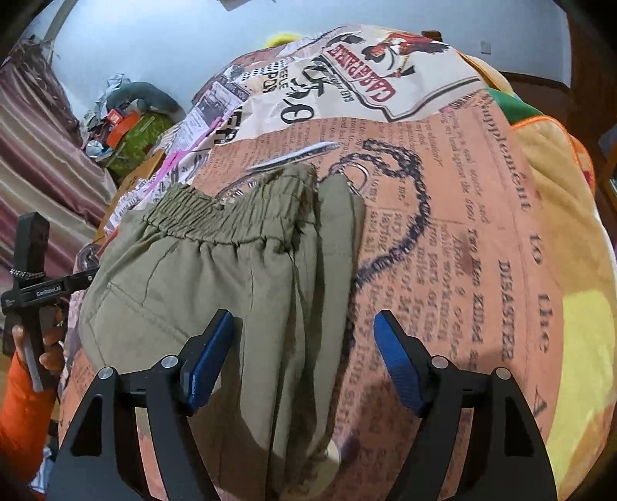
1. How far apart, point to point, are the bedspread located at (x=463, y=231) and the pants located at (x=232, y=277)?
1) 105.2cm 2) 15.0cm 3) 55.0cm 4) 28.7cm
2)
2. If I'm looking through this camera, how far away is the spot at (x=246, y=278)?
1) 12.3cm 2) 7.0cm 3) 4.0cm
1)
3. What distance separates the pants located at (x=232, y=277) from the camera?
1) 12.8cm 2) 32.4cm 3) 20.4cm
1)
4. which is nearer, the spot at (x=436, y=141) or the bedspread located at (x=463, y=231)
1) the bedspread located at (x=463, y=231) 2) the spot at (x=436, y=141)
1)
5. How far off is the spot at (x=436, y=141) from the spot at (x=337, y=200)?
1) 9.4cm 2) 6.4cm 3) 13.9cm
3)
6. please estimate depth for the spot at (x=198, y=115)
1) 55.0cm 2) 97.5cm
1)
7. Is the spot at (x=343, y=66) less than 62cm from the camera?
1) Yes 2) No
1)
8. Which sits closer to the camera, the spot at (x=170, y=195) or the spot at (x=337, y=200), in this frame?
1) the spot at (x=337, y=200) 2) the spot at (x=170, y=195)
1)
